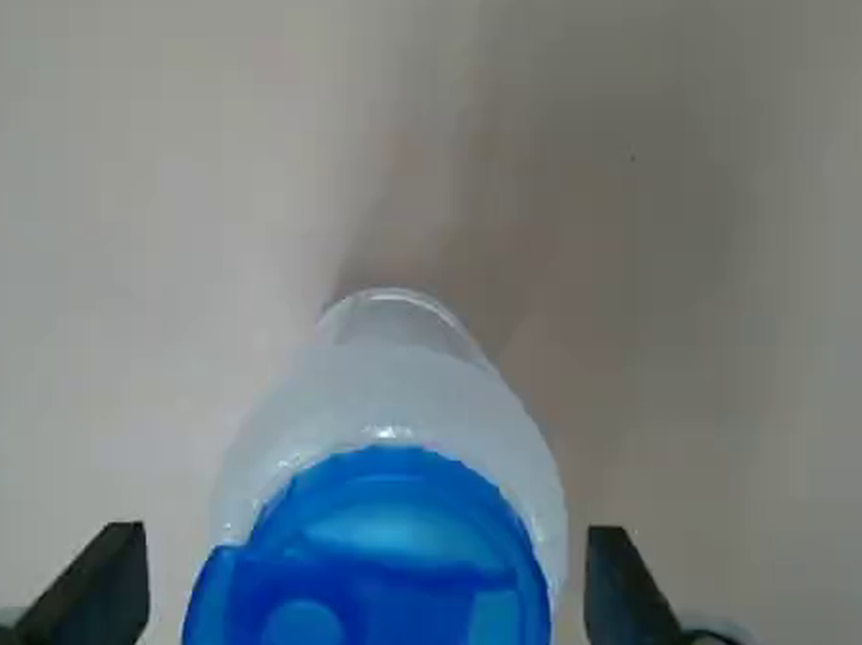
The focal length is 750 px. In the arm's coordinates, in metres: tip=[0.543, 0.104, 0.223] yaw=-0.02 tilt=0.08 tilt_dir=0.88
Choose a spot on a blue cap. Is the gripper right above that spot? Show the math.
Blue cap: at (379, 609)
Going straight down, the gripper lands at: (370, 536)
Offset right in the image: about 0.001 m
Offset up in the image: about -0.006 m
Image right, in the arm's axes = (cos(yaw), sin(yaw)) = (cos(-0.02), sin(-0.02)) = (1.000, -0.020)
Image up, in the arm's axes = (-sin(yaw), cos(yaw)) = (0.020, 1.000)
Move = offset right * image right + offset up * image up = 0.001 * (1.000, -0.020) + (-0.006) * (0.020, 1.000) = (0.001, -0.006) m
New position = tip + move = (0.543, 0.104) + (0.001, -0.006) = (0.544, 0.098) m
Length of the move = sqrt(0.001^2 + (-0.006)^2) = 0.006 m
Lined up (within 0.02 m)? 0.006 < 0.02, so yes
